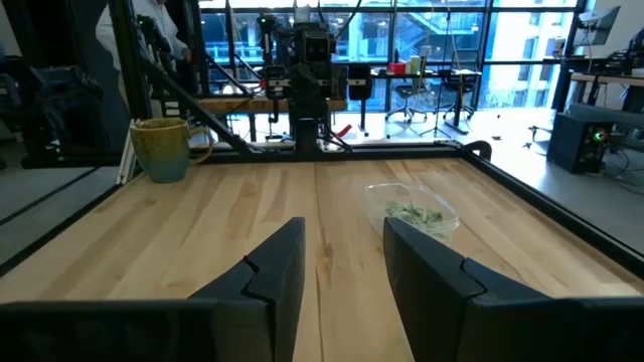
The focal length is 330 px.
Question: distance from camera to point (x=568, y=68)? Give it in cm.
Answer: Maybe 365.5 cm.

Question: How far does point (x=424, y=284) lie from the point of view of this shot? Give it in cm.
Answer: Maybe 7.5 cm.

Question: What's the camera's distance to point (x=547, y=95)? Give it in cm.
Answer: It's 446.5 cm away.

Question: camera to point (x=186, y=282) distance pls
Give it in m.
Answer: It's about 0.364 m away.

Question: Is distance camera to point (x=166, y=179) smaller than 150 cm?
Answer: yes

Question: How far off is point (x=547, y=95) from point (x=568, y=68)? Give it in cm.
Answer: About 88.2 cm, straight-line.

